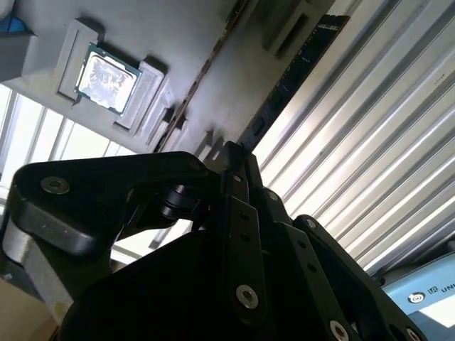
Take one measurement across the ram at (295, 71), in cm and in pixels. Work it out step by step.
Physical size ≈ 7.7 cm
Endpoints: (242, 146), (337, 15)
Size in the image = √((337 - 242)² + (146 - 15)²) = 162 px
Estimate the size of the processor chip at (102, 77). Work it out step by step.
Physical size ≈ 3.7 cm
Endpoints: (82, 66), (132, 93)
Size in the image = √((132 - 82)² + (93 - 66)²) = 57 px
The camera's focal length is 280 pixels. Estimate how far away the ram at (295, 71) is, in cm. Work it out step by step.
Depth = focal length × physical size / size in the image = 280 × 7.7 / 162 = 13.3 cm
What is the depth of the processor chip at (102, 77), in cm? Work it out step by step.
Depth = focal length × physical size / size in the image = 280 × 3.7 / 57 = 18.2 cm
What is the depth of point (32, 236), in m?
0.067
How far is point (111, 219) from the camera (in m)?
0.072
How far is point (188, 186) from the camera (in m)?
0.104
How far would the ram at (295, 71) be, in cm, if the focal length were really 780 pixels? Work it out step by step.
Depth = focal length × physical size / size in the image = 780 × 7.7 / 162 = 37.1 cm
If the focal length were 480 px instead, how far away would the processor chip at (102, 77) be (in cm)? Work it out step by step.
Depth = focal length × physical size / size in the image = 480 × 3.7 / 57 = 31.2 cm
